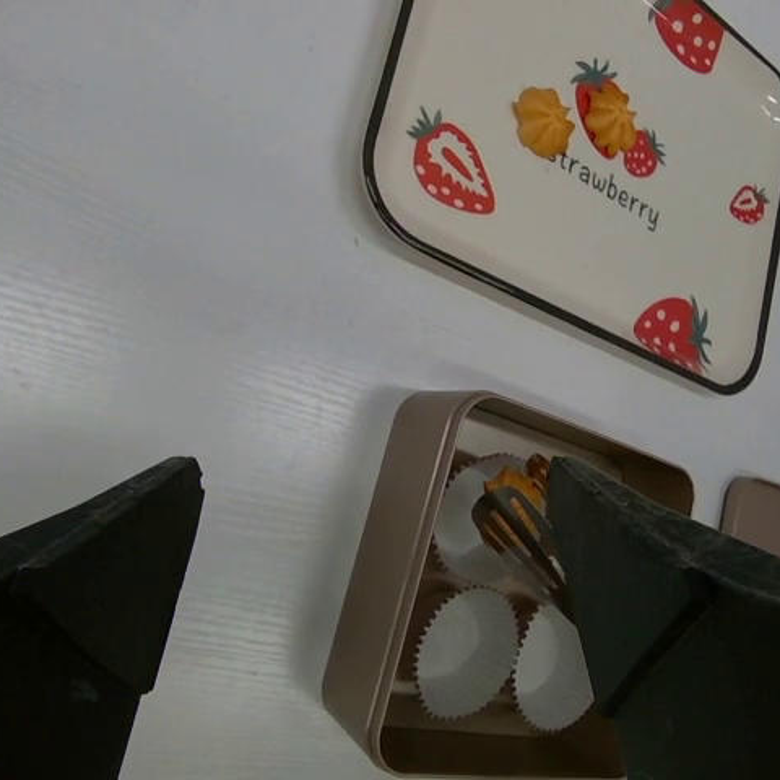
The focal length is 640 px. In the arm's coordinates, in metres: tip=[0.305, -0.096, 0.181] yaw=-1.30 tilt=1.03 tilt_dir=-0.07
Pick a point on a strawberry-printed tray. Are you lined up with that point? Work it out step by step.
Strawberry-printed tray: at (585, 153)
Spot straight below the gripper: (208, 451)
Gap right in the picture ≈ 0.235 m
Gap up in the picture ≈ 0.189 m
Picture right, in the arm's axes = (cos(yaw), sin(yaw)) = (cos(-1.30), sin(-1.30)) = (0.267, -0.964)
Picture up, in the arm's axes = (-sin(yaw), cos(yaw)) = (0.964, 0.267)
Move = gap right * picture right + gap up * picture up = 0.235 * (0.267, -0.964) + 0.189 * (0.964, 0.267) = (0.245, -0.176) m
New position = tip + move = (0.305, -0.096) + (0.245, -0.176) = (0.550, -0.272) m
Length of the move = sqrt(0.245^2 + (-0.176)^2) = 0.302 m
Lined up (within 0.02 m)? 0.302 >= 0.02, so no
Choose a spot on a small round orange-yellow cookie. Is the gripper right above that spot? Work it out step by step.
Small round orange-yellow cookie: at (543, 125)
Spot straight below the gripper: (208, 451)
Gap right in the picture ≈ 0.197 m
Gap up in the picture ≈ 0.197 m
Picture right, in the arm's axes = (cos(yaw), sin(yaw)) = (cos(-1.30), sin(-1.30)) = (0.267, -0.964)
Picture up, in the arm's axes = (-sin(yaw), cos(yaw)) = (0.964, 0.267)
Move = gap right * picture right + gap up * picture up = 0.197 * (0.267, -0.964) + 0.197 * (0.964, 0.267) = (0.243, -0.137) m
New position = tip + move = (0.305, -0.096) + (0.243, -0.137) = (0.548, -0.233) m
Length of the move = sqrt(0.243^2 + (-0.137)^2) = 0.279 m
Lined up (within 0.02 m)? 0.279 >= 0.02, so no
